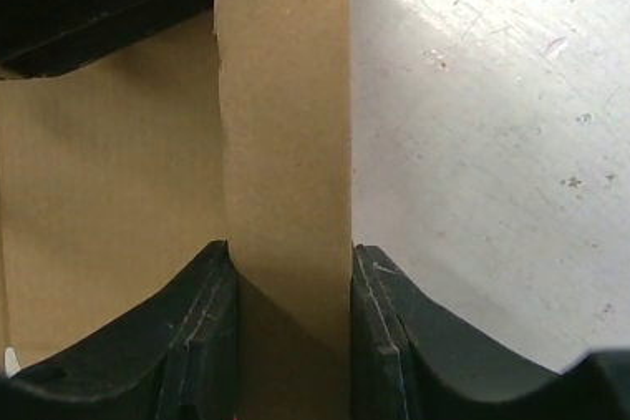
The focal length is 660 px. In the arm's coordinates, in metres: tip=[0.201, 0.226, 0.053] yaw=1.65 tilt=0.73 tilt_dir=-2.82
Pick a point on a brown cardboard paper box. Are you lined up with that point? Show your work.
Brown cardboard paper box: at (95, 176)
Where the gripper would land if lowered straight down: (283, 232)
Gap right in the image ≈ -0.070 m
Gap up in the image ≈ 0.002 m
Image right, in the arm's axes = (cos(yaw), sin(yaw)) = (cos(1.65), sin(1.65)) = (-0.079, 0.997)
Image up, in the arm's axes = (-sin(yaw), cos(yaw)) = (-0.997, -0.079)
Move = gap right × image right + gap up × image up = -0.070 × (-0.079, 0.997) + 0.002 × (-0.997, -0.079) = (0.004, -0.070) m
Target = tip + move = (0.201, 0.226) + (0.004, -0.070) = (0.205, 0.156) m
Length of the move = √(0.004² + (-0.070)²) = 0.070 m
Lined up (within 0.02 m)? 0.070 ≥ 0.02, so no
